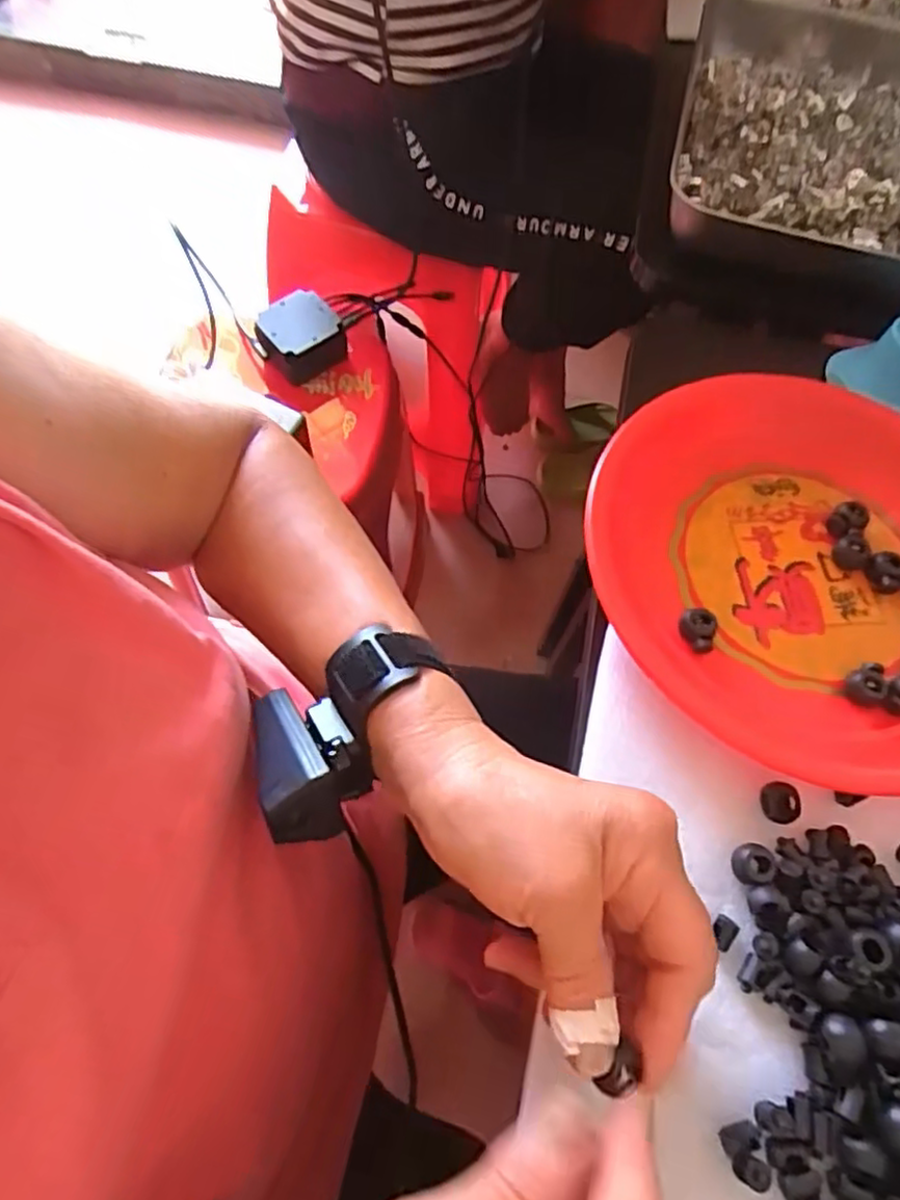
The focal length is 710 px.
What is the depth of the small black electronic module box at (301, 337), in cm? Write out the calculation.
Endpoints: (278, 300), (324, 373)
Physical span ≈ 9.6 cm
Span in pixels = √((324 - 278)² + (373 - 300)²) = 86 px
Depth = focal length × physical span / span in pixels = 710 × 9.6 / 86 = 79.3 cm
